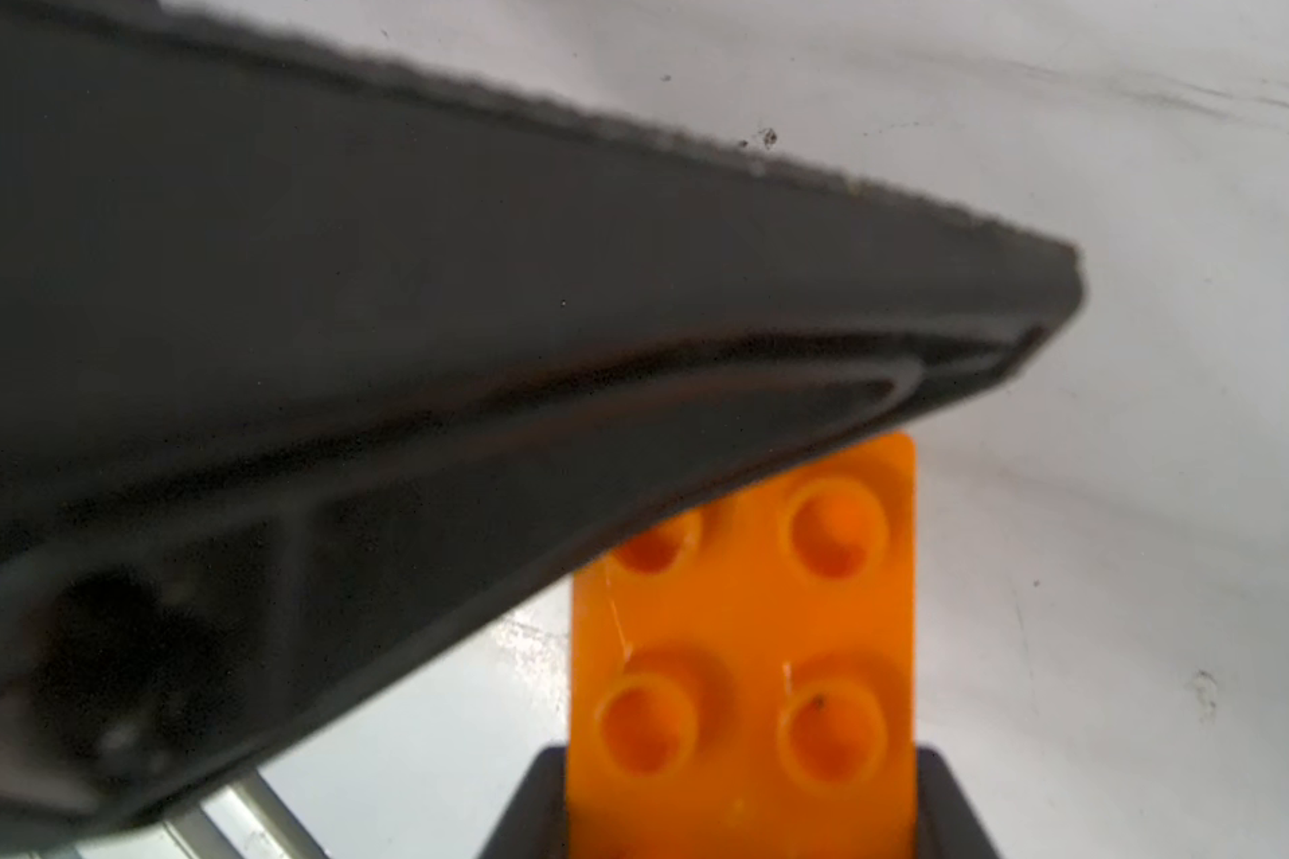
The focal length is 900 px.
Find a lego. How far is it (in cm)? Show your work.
Position in the image: (742, 636)
Endpoints: (567, 789), (916, 789)
Size in the image = 916 − 567 = 349 px
Actual size ≈ 3.0 cm
Distance = focal length × actual size ÷ size in the image = 900 × 3.0 ÷ 349 = 7.7 cm
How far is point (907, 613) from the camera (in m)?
0.079
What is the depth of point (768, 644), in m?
0.079
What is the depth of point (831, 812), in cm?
7.7
